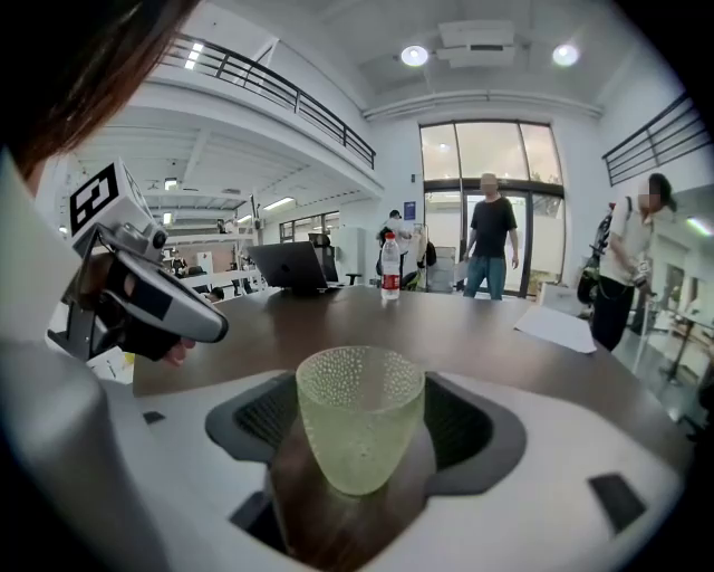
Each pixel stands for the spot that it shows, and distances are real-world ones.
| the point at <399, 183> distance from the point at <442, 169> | 1.07m. |
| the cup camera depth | 0.07m. |
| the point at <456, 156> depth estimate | 2.96m. |
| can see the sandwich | Nope. |
